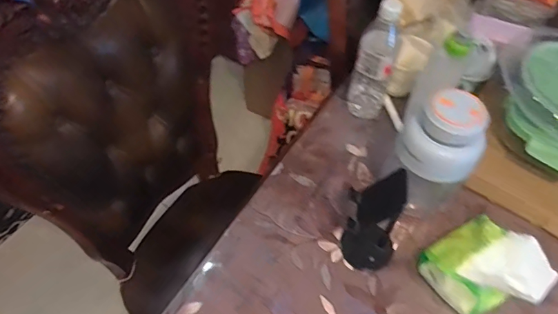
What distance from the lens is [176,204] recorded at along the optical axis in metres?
1.091

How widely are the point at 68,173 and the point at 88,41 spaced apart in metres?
0.224

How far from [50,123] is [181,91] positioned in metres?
0.275

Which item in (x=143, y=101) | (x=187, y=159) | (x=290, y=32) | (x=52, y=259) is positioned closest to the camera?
(x=143, y=101)

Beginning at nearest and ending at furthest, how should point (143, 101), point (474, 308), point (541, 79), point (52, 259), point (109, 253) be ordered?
point (474, 308) → point (541, 79) → point (143, 101) → point (109, 253) → point (52, 259)

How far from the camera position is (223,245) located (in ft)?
2.181

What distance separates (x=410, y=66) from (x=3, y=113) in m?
0.693

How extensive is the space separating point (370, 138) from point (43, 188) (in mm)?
580

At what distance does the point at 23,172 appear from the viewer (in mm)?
659

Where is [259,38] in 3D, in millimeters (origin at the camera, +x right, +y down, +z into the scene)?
(-64, -381, 1410)

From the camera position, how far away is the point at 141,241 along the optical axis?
3.355 feet

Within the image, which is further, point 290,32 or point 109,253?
point 290,32

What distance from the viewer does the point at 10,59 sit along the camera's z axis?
59.4cm

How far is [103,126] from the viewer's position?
0.746 meters

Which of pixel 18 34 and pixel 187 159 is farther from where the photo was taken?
pixel 187 159

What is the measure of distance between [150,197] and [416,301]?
0.614 m

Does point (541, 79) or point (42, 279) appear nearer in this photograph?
point (541, 79)

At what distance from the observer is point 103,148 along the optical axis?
0.763 meters

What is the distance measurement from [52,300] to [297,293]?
1.268 metres

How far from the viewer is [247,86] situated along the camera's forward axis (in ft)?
5.573

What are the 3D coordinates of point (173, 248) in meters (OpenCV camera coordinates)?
(-0.257, 0.223, 1.036)

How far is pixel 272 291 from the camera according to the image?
0.622 meters

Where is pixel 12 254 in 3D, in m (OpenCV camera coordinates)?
(-0.930, 0.339, 1.460)
